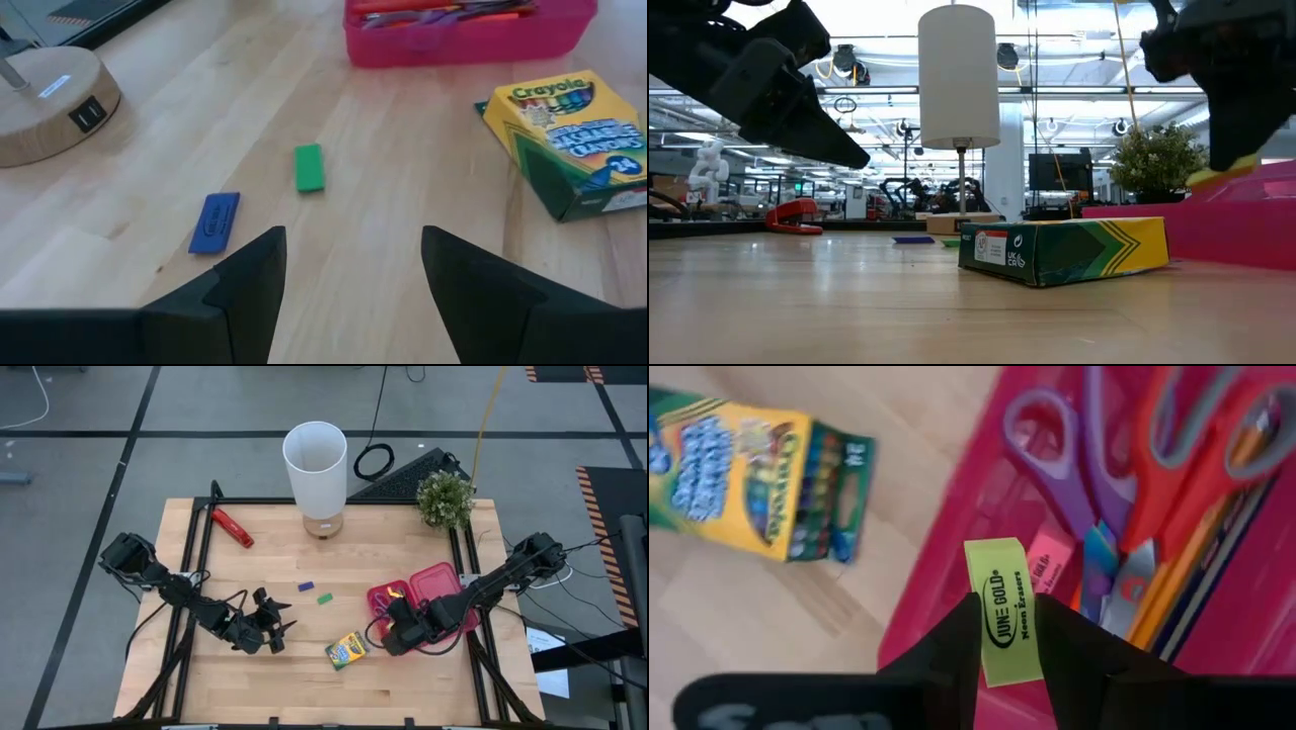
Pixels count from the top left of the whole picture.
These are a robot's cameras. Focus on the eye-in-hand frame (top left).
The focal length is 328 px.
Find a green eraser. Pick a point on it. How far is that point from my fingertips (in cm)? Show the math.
Where the fingertips would meet: pixel (356, 242), depth ~ 11.0 cm
Green eraser: pixel (310, 168), depth ~ 23.2 cm
Forward = object depth - fingertip depth = 23.2 - 11.0 = 12.2 cm
Right of the fingertips ~ -2.1 cm
Down from the fingertips ~ -3.1 cm
Total distance = sqrt(forward**2 + right**2 + down**2) = sqrt(12.2**2 + (-2.1)**2 + (-3.1)**2) = 12.8 cm
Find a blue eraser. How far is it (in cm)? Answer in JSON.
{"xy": [214, 223], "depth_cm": 20.9}
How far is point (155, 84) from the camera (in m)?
0.34
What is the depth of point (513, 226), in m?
0.19
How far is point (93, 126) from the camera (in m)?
0.29
